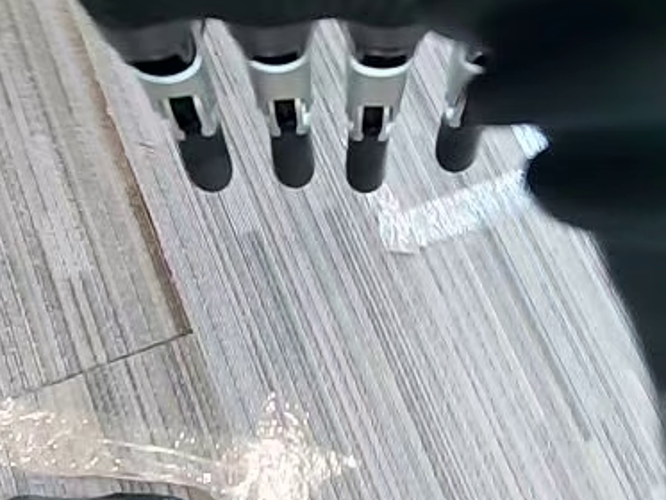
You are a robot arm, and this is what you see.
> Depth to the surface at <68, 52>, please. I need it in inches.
I'd say 23.5 inches.
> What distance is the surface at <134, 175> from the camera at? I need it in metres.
Roughly 0.584 metres from the viewpoint.
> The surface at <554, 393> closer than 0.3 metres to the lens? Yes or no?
No.
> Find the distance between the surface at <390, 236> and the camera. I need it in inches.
The surface at <390, 236> sits about 25.8 inches away.
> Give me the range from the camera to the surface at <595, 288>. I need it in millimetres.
738 millimetres from the camera.
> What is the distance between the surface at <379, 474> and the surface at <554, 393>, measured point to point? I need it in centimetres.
roughly 24.9 centimetres
